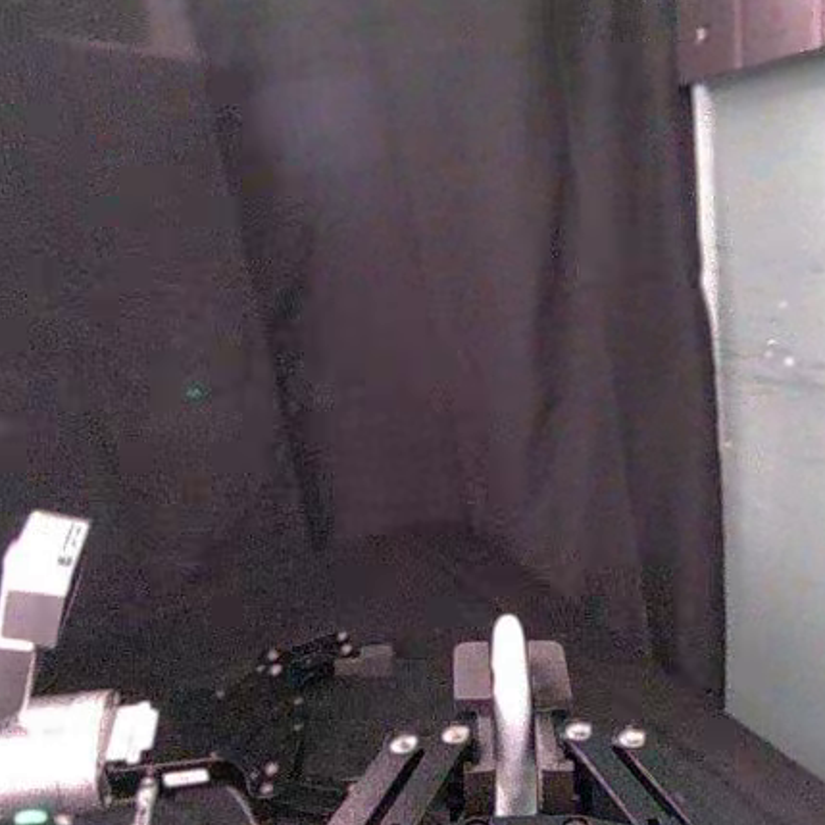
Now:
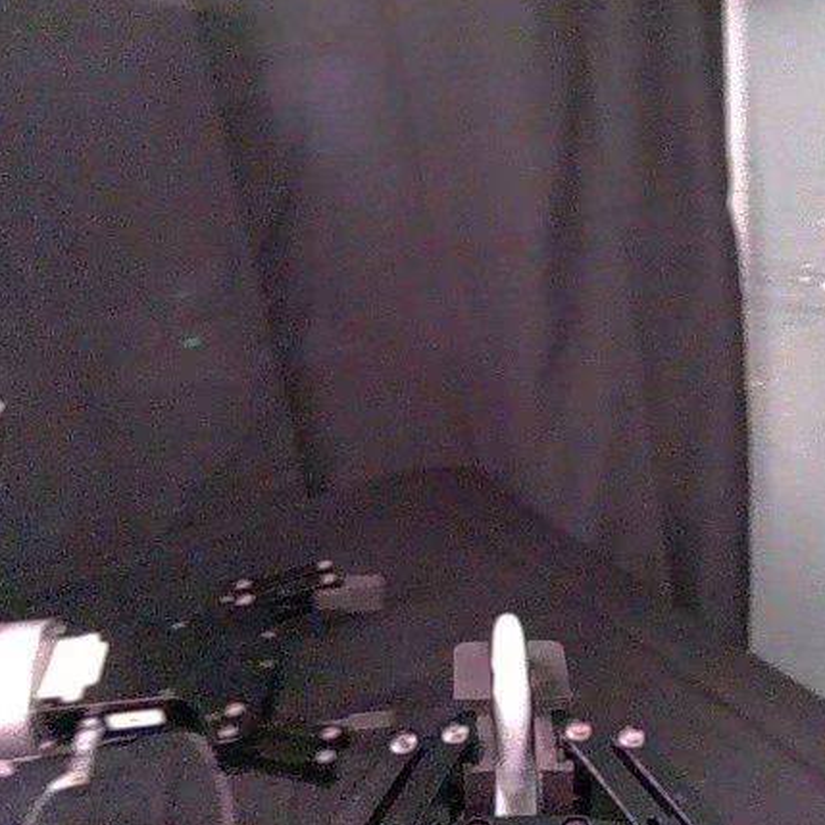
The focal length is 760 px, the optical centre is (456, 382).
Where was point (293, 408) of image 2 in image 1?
[295, 466]
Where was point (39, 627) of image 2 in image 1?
[102, 698]
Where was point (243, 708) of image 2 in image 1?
[277, 767]
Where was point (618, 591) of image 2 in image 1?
[599, 647]
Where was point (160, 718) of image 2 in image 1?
[206, 776]
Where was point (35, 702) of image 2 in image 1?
[101, 764]
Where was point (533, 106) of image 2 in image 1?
[522, 190]
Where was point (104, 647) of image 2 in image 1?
[156, 714]
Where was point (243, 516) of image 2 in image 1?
[245, 568]
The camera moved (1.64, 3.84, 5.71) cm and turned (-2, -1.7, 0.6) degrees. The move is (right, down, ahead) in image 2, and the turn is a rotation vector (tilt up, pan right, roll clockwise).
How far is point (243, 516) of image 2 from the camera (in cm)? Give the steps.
Match in image 1: (245, 568)
Lens distortion: small
With the camera's turn undone = (245, 568) rotated by (2, 1.7, -0.6) degrees = (272, 541)
Disparity in x = 272 − 243 = 29 px
Pixels from centre = 272 − 456 = -184 px
Depth = (focal length × move right − pixels from centre × move ahead) ÷ disparity = (760 × 1.64 − (-184) × 5.71) ÷ 29 = (1246.4 − (-1050.64)) ÷ 29 = 2297.04 ÷ 29 = 79.2 cm
